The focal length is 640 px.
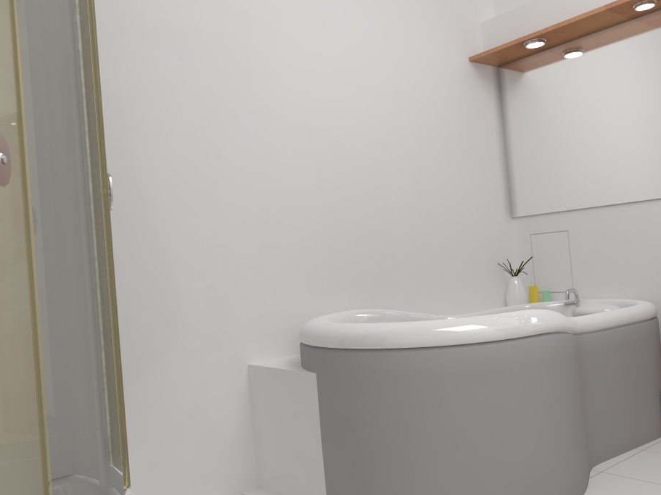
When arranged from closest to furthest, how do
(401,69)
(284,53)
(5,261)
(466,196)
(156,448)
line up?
(5,261), (156,448), (284,53), (401,69), (466,196)

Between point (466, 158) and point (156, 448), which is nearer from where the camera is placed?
point (156, 448)

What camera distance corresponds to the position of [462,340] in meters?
1.96

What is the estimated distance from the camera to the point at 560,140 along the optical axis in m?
3.46

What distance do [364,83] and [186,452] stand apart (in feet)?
6.01

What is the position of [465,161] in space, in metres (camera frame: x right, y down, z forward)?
(0.74, -0.47, 3.50)

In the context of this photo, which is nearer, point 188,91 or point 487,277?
point 188,91

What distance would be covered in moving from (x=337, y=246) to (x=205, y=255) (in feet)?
2.15

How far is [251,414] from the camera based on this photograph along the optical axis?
2563 millimetres

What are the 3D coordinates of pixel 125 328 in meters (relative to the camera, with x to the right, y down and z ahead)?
(-0.72, 0.29, 2.27)

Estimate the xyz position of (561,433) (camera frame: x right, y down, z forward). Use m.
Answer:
(0.75, 0.60, 2.08)

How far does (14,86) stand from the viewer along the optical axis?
4.41 feet

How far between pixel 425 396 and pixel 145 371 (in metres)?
1.01

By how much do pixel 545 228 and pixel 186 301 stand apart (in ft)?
6.90

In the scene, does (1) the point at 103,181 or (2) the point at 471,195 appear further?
(2) the point at 471,195

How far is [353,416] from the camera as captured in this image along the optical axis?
207 centimetres

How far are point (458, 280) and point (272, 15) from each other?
1625mm

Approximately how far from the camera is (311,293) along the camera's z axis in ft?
9.16

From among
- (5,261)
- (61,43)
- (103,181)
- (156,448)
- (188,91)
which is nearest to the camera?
(5,261)

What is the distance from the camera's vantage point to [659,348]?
282 cm

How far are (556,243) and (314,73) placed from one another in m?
1.64

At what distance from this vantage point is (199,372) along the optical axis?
2.43m

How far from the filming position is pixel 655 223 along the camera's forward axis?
3102 millimetres
